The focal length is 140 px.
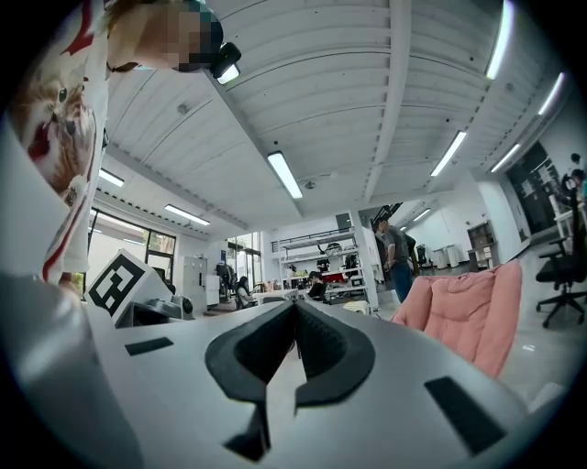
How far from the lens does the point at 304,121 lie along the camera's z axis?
4.985 feet

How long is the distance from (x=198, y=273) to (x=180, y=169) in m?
3.313

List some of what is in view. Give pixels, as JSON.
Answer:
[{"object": "seat", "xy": [467, 311]}]

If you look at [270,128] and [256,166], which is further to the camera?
[256,166]

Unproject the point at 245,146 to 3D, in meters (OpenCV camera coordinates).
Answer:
(-0.720, -1.258, 1.745)

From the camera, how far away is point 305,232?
4244 millimetres

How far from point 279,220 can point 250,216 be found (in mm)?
830

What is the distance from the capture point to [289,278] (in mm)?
3283

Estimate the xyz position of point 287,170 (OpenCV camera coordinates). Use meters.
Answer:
(-0.114, -0.910, 1.916)

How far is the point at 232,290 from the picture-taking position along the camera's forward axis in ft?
15.405

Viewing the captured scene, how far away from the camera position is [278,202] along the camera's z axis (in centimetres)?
331.9

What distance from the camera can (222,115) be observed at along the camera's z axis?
1256 millimetres

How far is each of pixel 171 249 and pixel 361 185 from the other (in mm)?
5823

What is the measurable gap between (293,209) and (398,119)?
2.936 m

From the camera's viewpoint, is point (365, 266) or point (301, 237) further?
point (301, 237)

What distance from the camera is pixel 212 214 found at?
124.79 inches

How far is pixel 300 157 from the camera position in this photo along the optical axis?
2.115 meters

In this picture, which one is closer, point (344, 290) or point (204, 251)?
point (344, 290)
